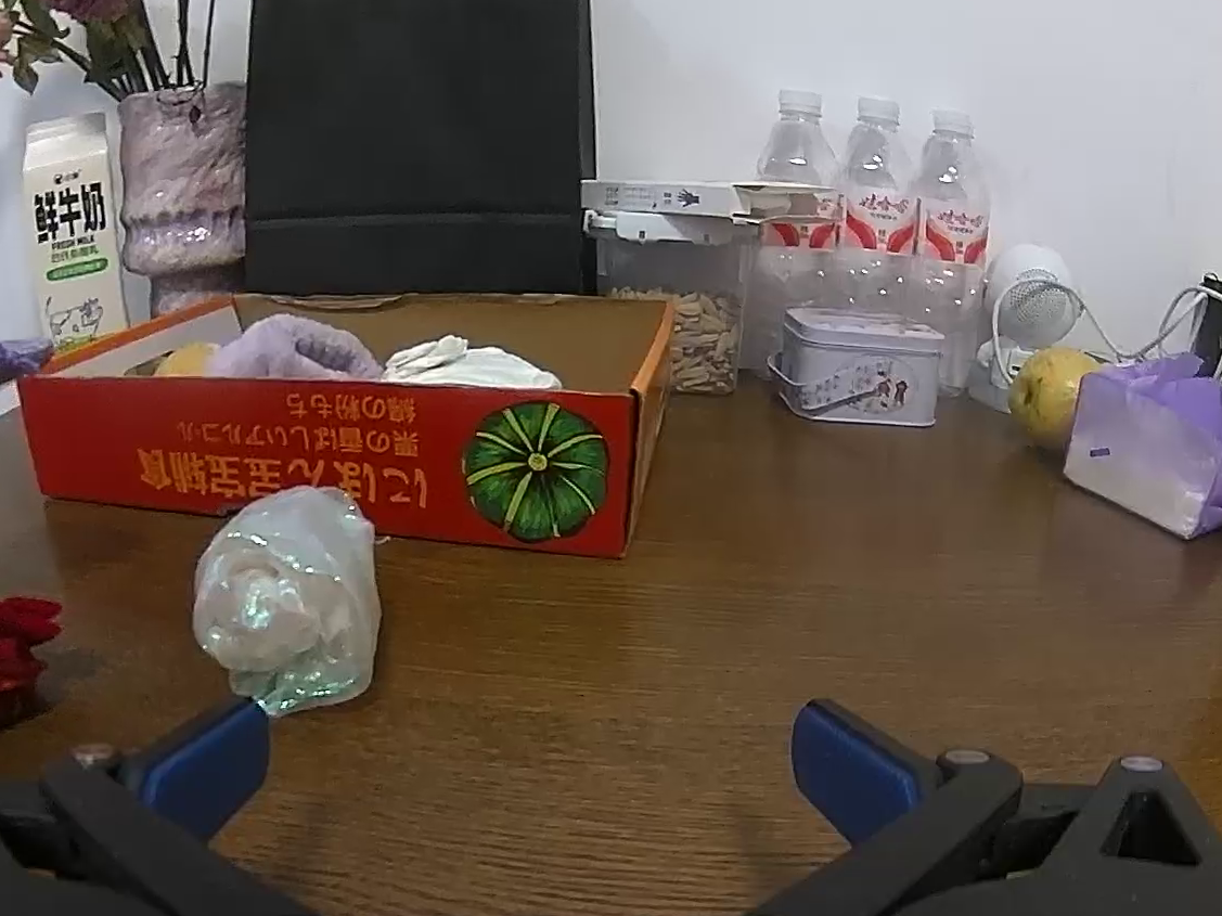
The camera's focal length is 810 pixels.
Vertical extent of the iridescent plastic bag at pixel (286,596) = 5.8 centimetres
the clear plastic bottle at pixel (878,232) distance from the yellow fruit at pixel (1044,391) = 17.5 centimetres
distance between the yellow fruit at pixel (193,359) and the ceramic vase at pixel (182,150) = 20.2 centimetres
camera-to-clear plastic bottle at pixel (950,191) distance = 51.3 centimetres
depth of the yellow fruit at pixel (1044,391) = 43.1 centimetres
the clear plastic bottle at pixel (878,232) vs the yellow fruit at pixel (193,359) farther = the clear plastic bottle
